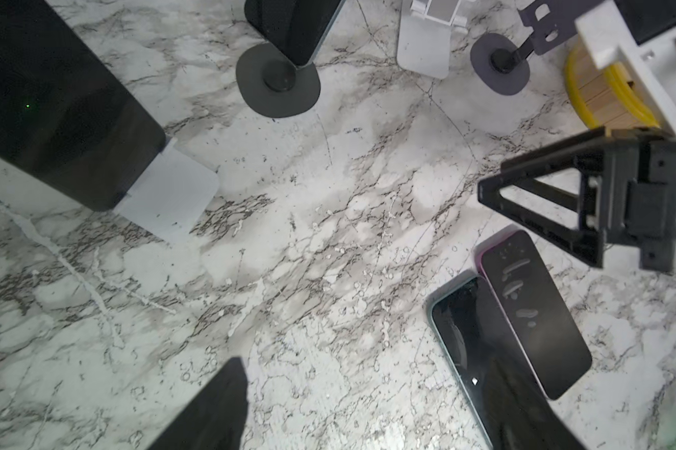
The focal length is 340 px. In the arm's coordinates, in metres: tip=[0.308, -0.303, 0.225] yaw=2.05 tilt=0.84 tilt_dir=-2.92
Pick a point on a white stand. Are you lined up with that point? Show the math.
White stand: pixel (173, 195)
Going straight down, the gripper lands at: (292, 332)
Error right in the picture: about -0.107 m
Error up in the picture: about 0.104 m
Picture right, in the arm's axes = (cos(yaw), sin(yaw)) = (cos(2.05), sin(2.05)) = (-0.461, 0.887)
Picture up, in the arm's axes = (-sin(yaw), cos(yaw)) = (-0.887, -0.461)
Move = error right * picture right + error up * picture up = -0.107 * (-0.461, 0.887) + 0.104 * (-0.887, -0.461) = (-0.043, -0.143) m
Goal = tip + move = (0.308, -0.303) + (-0.043, -0.143) = (0.265, -0.446) m
Distance to move = sqrt((-0.043)^2 + (-0.143)^2) = 0.149 m
Lined up (within 0.02 m)? 0.149 >= 0.02, so no
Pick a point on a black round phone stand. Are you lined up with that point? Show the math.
Black round phone stand: pixel (278, 79)
Going straight down, the gripper lands at: (292, 332)
Error right in the picture: about -0.028 m
Error up in the picture: about 0.224 m
Picture right, in the arm's axes = (cos(yaw), sin(yaw)) = (cos(2.05), sin(2.05)) = (-0.461, 0.887)
Picture up, in the arm's axes = (-sin(yaw), cos(yaw)) = (-0.887, -0.461)
Move = error right * picture right + error up * picture up = -0.028 * (-0.461, 0.887) + 0.224 * (-0.887, -0.461) = (-0.186, -0.128) m
Goal = tip + move = (0.308, -0.303) + (-0.186, -0.128) = (0.122, -0.431) m
Distance to move = sqrt((-0.186)^2 + (-0.128)^2) = 0.226 m
Lined up (within 0.02 m)? 0.226 >= 0.02, so no
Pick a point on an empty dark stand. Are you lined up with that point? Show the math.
Empty dark stand: pixel (501, 64)
Going straight down, the gripper lands at: (292, 332)
Error right in the picture: about 0.243 m
Error up in the picture: about 0.291 m
Picture right, in the arm's axes = (cos(yaw), sin(yaw)) = (cos(2.05), sin(2.05)) = (-0.461, 0.887)
Picture up, in the arm's axes = (-sin(yaw), cos(yaw)) = (-0.887, -0.461)
Move = error right * picture right + error up * picture up = 0.243 * (-0.461, 0.887) + 0.291 * (-0.887, -0.461) = (-0.370, 0.081) m
Goal = tip + move = (0.308, -0.303) + (-0.370, 0.081) = (-0.062, -0.222) m
Distance to move = sqrt((-0.370)^2 + 0.081^2) = 0.379 m
Lined up (within 0.02 m)? 0.379 >= 0.02, so no
